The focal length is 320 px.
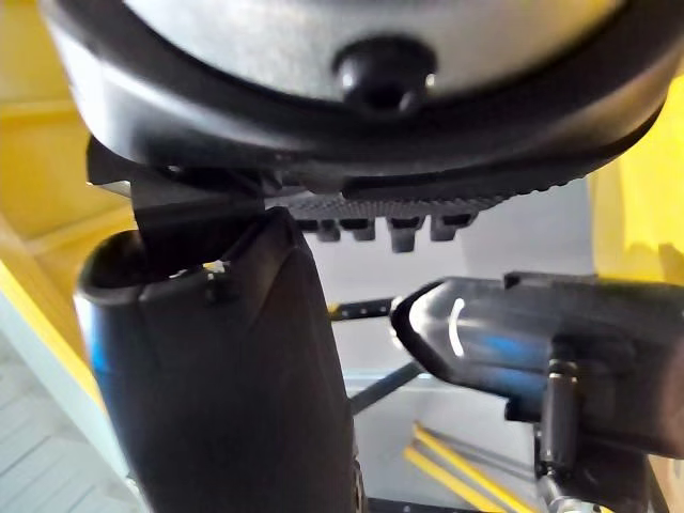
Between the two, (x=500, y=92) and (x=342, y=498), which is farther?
(x=342, y=498)

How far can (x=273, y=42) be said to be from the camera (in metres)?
0.047

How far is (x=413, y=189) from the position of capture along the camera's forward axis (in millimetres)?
71

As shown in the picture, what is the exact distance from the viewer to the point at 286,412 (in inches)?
2.46

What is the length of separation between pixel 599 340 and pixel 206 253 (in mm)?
227

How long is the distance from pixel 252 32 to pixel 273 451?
7.1cm

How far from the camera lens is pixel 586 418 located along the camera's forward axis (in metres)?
0.190

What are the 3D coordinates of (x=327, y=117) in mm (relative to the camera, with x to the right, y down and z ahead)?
(-4, -24, 54)

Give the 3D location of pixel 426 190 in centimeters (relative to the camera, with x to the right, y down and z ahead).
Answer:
(1.7, -1.6, 7.2)

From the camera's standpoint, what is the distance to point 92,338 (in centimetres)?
5.1

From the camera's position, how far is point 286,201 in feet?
0.261

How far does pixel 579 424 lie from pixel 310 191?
0.215 meters

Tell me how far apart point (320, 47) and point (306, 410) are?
0.065 metres

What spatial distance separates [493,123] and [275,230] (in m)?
0.044

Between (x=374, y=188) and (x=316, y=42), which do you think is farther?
(x=374, y=188)

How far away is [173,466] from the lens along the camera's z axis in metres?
0.057

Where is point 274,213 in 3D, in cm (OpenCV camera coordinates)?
(-1.5, -1.0, 6.6)

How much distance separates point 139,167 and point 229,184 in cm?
1.9

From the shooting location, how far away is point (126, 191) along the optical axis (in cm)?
7.0

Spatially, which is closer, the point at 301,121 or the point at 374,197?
the point at 301,121

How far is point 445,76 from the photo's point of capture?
0.051 meters
